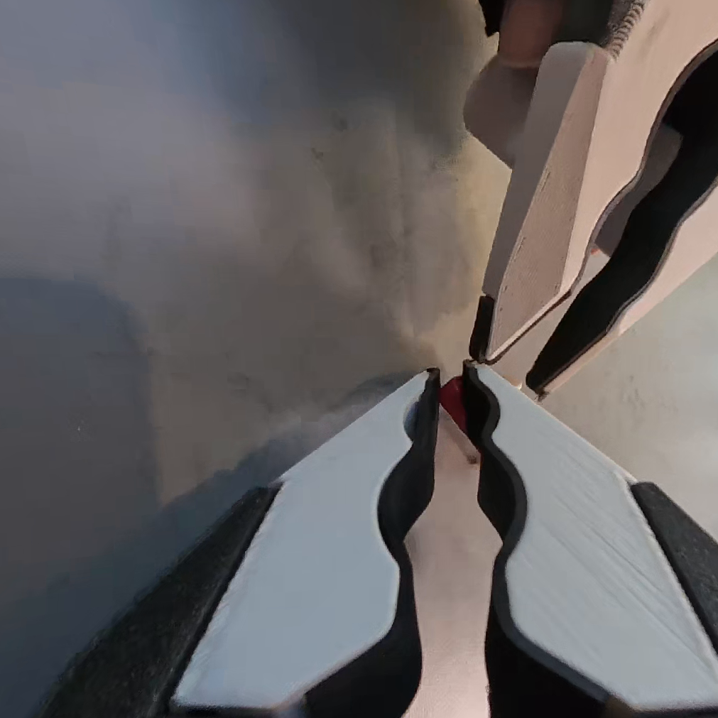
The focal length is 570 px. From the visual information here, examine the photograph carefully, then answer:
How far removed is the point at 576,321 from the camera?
5.53 inches

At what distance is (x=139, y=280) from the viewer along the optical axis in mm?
125

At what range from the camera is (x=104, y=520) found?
10.9 cm

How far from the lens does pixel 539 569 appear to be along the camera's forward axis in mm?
74

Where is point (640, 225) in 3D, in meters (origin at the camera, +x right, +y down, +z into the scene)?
(0.071, -0.032, 0.137)

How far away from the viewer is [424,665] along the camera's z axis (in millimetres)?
137

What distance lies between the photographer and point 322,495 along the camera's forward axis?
9.4 centimetres

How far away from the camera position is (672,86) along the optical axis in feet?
0.371

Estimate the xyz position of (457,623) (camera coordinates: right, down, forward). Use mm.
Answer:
(28, 73, 146)

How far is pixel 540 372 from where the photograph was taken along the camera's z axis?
144 millimetres

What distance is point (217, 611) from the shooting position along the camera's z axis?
0.075m

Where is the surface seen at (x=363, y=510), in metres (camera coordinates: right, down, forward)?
(0.002, 0.025, 0.090)
